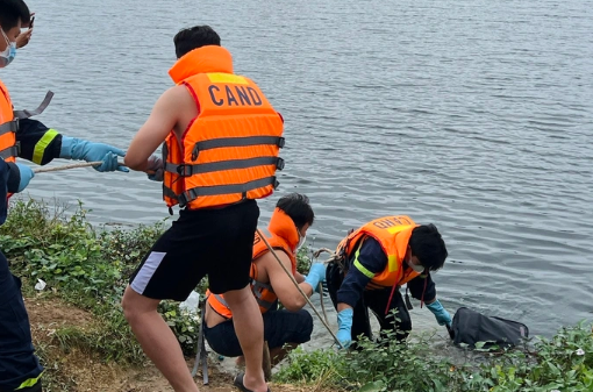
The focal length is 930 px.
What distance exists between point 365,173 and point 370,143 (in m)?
1.90

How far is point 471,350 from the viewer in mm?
7985

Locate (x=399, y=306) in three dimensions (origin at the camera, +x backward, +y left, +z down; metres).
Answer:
(-7.47, -0.82, 0.88)

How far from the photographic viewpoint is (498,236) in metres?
11.0

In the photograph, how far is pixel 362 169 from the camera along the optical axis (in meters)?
13.7

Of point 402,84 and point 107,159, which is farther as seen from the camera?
point 402,84

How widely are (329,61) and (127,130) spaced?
30.6 ft

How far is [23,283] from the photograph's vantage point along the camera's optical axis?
708cm

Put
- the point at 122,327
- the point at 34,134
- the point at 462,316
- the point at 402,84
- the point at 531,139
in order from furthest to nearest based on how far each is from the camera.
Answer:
the point at 402,84, the point at 531,139, the point at 462,316, the point at 122,327, the point at 34,134

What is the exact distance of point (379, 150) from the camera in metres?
14.8

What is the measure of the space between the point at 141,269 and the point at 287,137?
1081 cm

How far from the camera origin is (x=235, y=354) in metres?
6.82

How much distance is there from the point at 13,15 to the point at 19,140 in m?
0.71

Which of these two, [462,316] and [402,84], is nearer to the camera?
[462,316]

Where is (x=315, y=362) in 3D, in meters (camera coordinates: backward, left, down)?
(-6.49, -0.13, 1.14)

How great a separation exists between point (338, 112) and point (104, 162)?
518 inches

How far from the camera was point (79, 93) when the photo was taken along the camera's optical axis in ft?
63.9

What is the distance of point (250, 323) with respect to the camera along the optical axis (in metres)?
5.21

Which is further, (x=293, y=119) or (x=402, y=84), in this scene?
(x=402, y=84)

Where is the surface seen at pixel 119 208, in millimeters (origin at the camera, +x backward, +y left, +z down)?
(-11932, 2266, 158)

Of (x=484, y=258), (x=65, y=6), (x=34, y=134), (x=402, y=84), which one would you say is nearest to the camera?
(x=34, y=134)

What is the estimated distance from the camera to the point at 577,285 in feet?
31.8

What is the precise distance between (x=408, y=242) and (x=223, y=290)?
93.6 inches
